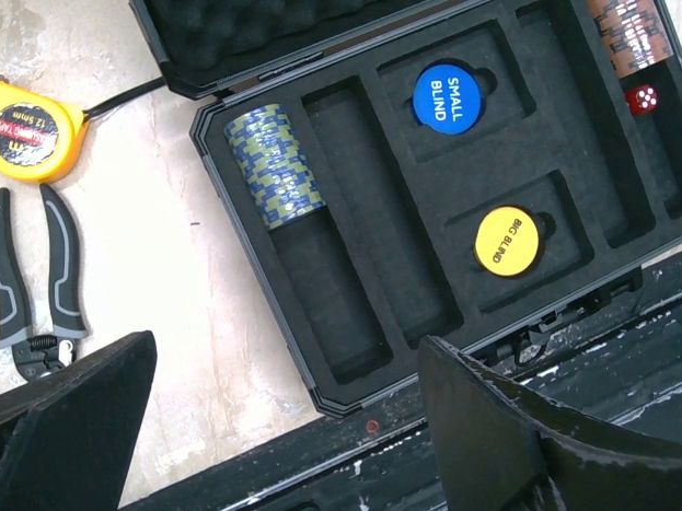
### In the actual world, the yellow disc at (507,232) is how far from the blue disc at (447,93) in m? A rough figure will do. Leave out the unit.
0.10

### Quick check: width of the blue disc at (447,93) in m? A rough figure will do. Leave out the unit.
0.05

